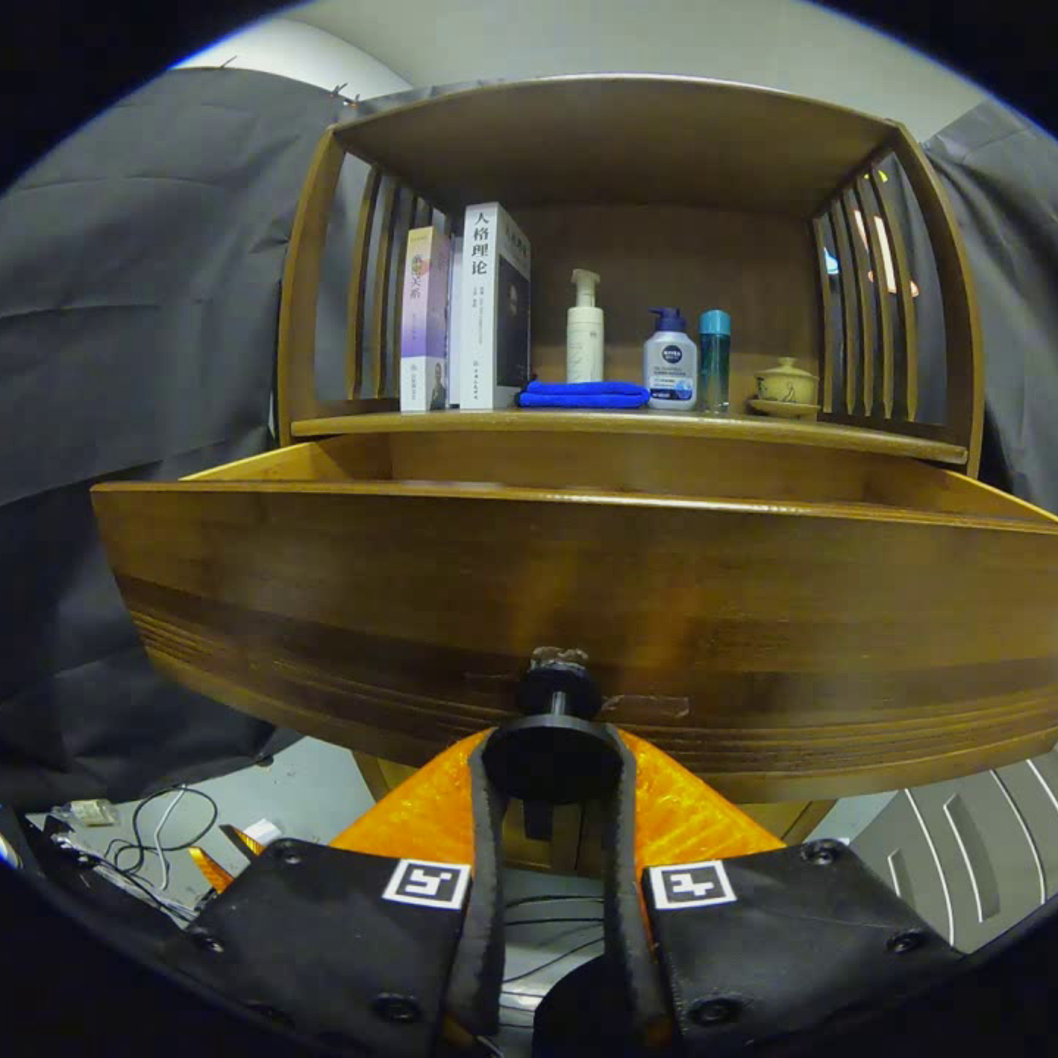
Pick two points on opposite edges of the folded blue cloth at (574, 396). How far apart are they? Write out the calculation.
Real size ≈ 13.4 cm
Edge pixels: (519, 396), (648, 396)
Size in the image = 648 − 519 = 129 px
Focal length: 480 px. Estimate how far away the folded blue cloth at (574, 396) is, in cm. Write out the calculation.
Distance = focal length × real size ÷ size in the image = 480 × 13.4 ÷ 129 = 49.9 cm
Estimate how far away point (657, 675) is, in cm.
15.4
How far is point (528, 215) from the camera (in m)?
0.541
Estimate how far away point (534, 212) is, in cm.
53.9
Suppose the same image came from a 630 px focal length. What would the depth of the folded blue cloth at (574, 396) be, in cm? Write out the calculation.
Distance = focal length × real size ÷ size in the image = 630 × 13.4 ÷ 129 = 65.4 cm
